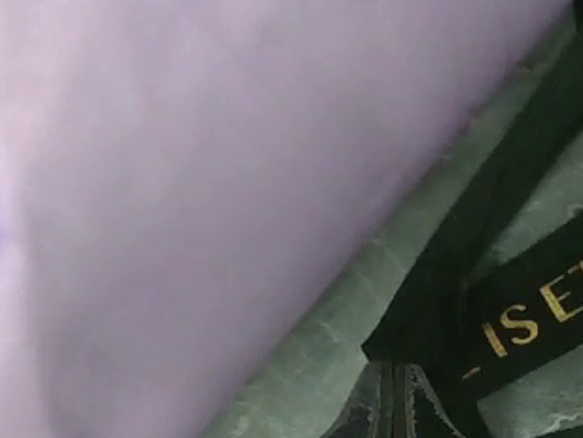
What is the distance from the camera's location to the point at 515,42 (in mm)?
132

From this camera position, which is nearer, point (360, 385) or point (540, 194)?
point (360, 385)

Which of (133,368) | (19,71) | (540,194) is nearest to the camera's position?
(19,71)

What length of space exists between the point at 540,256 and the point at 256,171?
2.79 inches

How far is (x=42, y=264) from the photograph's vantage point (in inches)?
4.68

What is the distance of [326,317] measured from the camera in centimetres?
19.1

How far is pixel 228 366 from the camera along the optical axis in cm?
15.1

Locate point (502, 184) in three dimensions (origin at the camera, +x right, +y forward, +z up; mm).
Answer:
(46, 159, 8)

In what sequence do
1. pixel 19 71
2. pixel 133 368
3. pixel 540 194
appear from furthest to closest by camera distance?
pixel 540 194, pixel 133 368, pixel 19 71

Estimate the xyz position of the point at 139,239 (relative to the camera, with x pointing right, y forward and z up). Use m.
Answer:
(-0.024, 0.123, -0.004)

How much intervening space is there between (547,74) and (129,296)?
0.314 feet

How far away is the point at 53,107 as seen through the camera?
11.0cm

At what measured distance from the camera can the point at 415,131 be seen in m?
0.130

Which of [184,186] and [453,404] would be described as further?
[453,404]

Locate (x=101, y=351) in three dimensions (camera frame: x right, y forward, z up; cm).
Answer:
(-3.2, 13.2, -2.3)

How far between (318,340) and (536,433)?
0.199 feet

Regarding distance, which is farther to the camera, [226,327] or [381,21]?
[226,327]

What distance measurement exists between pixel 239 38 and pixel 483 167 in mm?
70

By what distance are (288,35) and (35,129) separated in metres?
0.039

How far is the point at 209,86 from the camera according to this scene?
116 millimetres

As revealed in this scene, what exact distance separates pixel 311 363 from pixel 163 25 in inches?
4.27

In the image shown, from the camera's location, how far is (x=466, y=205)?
16.2 cm

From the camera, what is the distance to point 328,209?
132 mm
